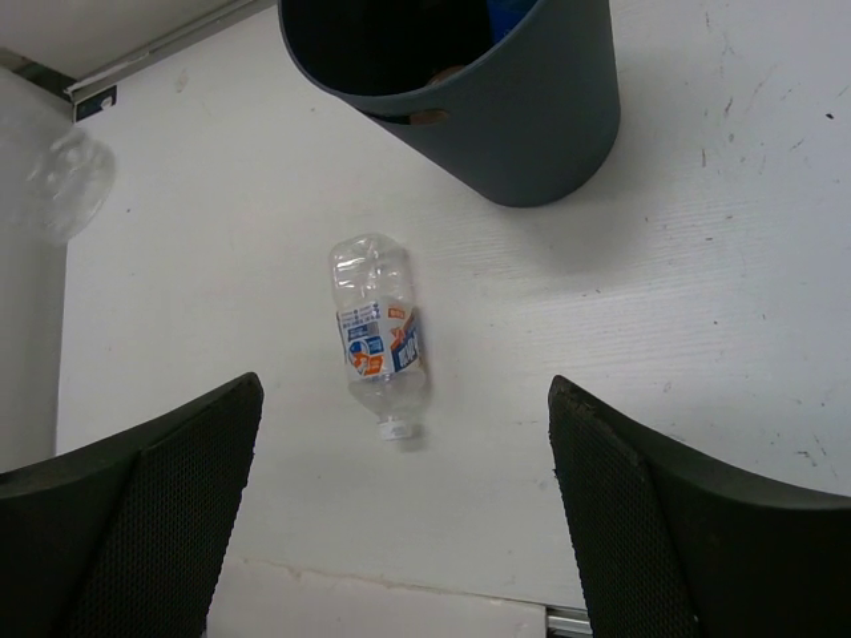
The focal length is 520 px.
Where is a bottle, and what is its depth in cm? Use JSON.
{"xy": [370, 266], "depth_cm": 51.6}
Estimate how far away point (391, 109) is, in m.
0.284
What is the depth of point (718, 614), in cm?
6.7
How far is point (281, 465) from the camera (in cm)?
59.3
